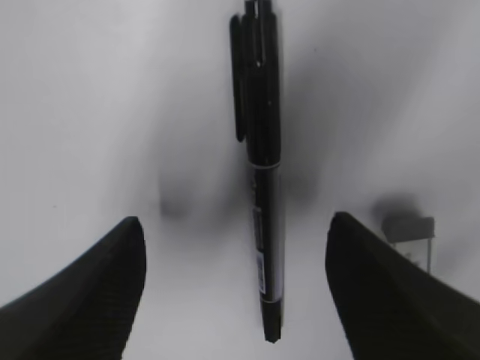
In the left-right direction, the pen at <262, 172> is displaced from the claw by 0.8 cm right.
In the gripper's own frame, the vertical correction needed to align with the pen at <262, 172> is 2.2 cm up.
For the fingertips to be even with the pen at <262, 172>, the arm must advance 0.7 cm.
